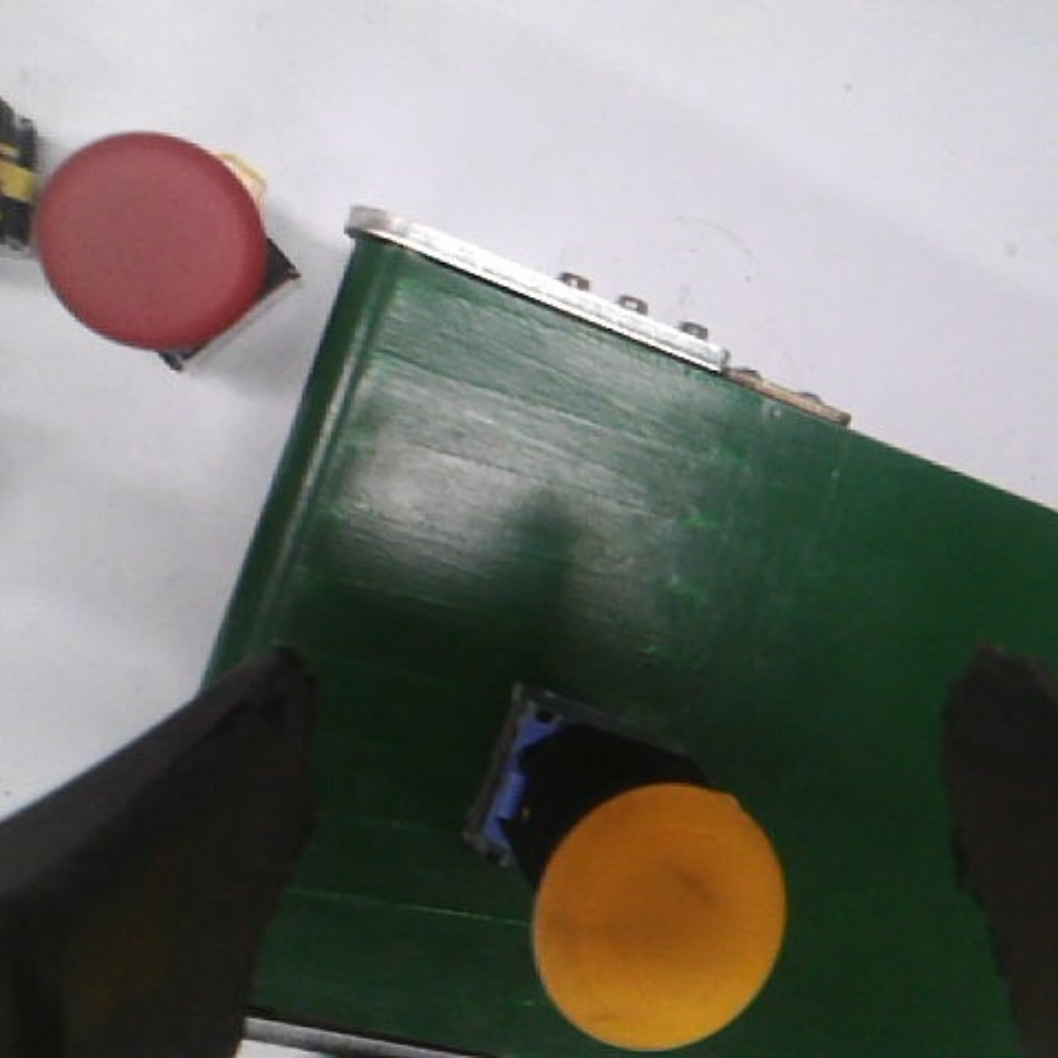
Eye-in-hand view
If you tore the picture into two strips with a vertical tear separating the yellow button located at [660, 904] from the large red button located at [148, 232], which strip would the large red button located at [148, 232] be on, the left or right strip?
Left.
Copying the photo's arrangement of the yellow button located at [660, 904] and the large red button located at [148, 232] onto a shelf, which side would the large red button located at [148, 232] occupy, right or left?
Left.
